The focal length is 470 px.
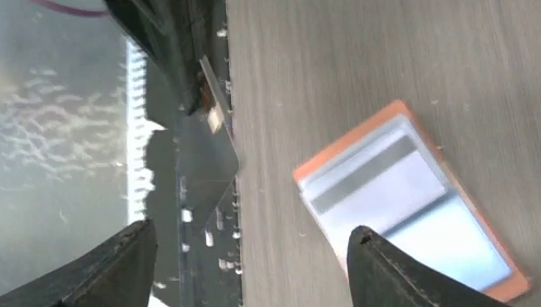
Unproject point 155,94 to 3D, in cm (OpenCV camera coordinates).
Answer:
(-11.8, -6.0, 48.4)

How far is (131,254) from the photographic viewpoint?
0.121 m

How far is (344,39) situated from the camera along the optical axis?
0.399 metres

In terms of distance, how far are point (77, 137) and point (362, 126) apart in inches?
12.89

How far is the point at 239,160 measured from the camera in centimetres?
42.3

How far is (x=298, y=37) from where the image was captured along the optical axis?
16.55 inches

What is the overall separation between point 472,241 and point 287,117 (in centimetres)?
17.8

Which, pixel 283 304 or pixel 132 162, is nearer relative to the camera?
pixel 283 304

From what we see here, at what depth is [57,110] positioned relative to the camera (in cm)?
55.5

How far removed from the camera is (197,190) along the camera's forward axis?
1.434ft

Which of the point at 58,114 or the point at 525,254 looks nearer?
the point at 525,254

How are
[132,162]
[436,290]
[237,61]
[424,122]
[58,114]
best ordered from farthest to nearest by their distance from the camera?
[58,114]
[132,162]
[237,61]
[424,122]
[436,290]

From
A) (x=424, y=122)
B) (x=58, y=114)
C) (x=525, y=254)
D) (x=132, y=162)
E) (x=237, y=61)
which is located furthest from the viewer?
(x=58, y=114)

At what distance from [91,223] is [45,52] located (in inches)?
9.52

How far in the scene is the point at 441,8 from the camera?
36.5 cm

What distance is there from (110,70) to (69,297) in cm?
47.6

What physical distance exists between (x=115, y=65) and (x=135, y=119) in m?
0.077

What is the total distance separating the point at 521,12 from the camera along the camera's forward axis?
33.8cm

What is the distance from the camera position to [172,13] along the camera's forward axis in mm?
204

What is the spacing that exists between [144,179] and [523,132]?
1.090 feet

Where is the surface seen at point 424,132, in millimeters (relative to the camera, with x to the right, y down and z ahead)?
(114, -15, 351)

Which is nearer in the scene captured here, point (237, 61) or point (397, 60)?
point (397, 60)

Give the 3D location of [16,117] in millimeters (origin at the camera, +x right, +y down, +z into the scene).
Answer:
(-321, -46, 590)
